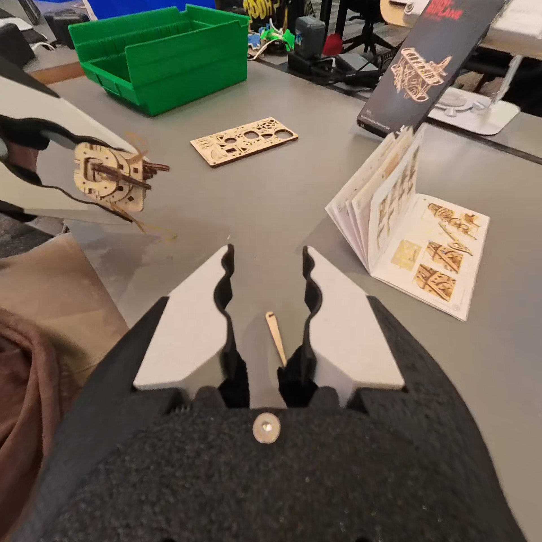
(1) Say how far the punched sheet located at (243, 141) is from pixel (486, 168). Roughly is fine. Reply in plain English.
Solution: About 38 cm.
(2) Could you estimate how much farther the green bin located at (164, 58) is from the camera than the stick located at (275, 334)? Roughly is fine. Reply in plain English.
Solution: Depth difference is 19 cm.
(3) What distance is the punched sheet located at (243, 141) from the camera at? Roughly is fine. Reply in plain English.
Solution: I'd estimate 39 cm.
